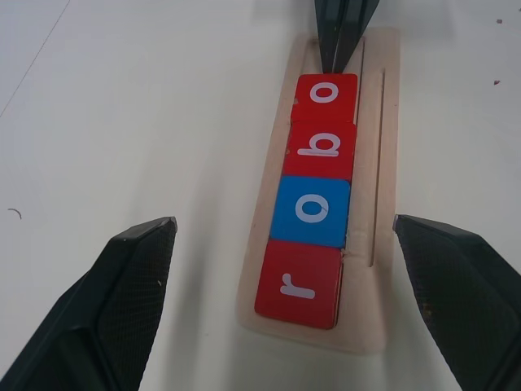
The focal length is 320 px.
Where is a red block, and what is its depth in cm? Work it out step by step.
Pixel: (299, 283)
Edges: (260, 278), (339, 290)
Size in pixels = √((339 - 260)² + (290 - 278)²) = 80 px
True size ≈ 2.8 cm
Distance from the camera = focal length · true size / size in pixels = 320 · 2.8 / 80 = 11.2 cm
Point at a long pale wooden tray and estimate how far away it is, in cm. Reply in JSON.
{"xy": [359, 331], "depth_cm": 11.1}
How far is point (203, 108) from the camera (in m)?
0.185
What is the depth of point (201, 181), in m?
0.164
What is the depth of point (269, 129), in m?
0.166
